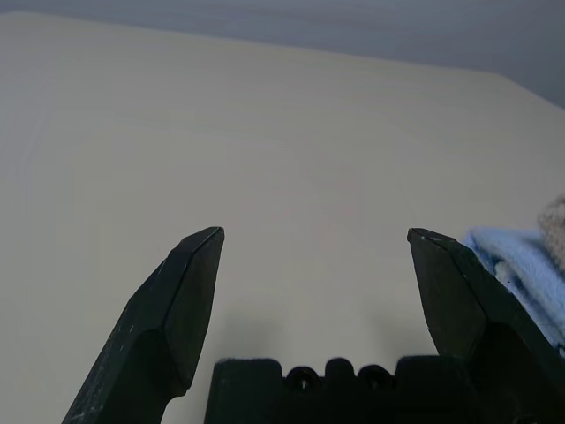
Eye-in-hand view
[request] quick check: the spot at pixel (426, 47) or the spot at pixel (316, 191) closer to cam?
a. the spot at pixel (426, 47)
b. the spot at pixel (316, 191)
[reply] b
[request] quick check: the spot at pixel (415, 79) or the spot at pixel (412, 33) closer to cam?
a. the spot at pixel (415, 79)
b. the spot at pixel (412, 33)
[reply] a
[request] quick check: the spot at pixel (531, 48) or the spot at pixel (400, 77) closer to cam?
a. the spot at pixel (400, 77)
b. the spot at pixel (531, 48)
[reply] a
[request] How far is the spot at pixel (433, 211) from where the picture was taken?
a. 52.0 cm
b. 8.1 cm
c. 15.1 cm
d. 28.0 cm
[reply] d
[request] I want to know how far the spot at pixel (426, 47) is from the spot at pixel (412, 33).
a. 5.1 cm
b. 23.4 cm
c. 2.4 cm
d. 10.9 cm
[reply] a
